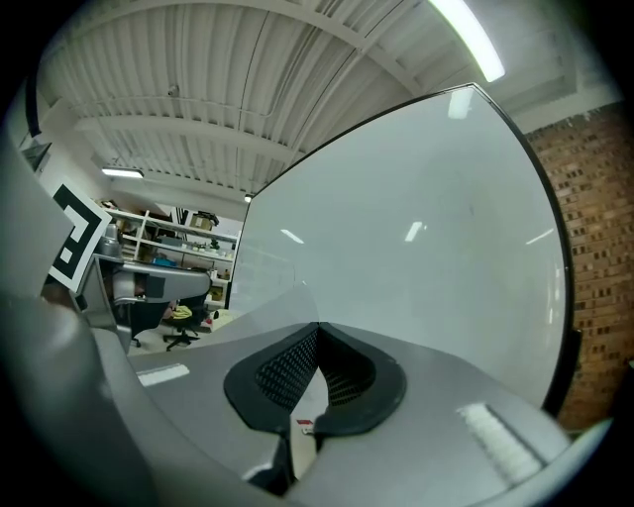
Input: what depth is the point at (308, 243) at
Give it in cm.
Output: Seen from the camera, the point at (308, 243) lies at a depth of 45.3 centimeters.
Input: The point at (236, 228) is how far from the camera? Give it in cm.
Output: In camera coordinates, the point at (236, 228) has a depth of 322.6 centimeters.
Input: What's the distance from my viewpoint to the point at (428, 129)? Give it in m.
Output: The z-distance from the camera to the point at (428, 129) is 0.256 meters.
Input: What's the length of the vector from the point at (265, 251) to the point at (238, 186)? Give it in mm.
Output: The point at (238, 186) lies at a distance from the point at (265, 251) of about 2805 millimeters.
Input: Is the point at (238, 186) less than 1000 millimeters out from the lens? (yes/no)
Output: no
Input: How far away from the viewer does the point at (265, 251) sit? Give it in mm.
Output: Measured from the camera, the point at (265, 251) is 649 millimeters away.
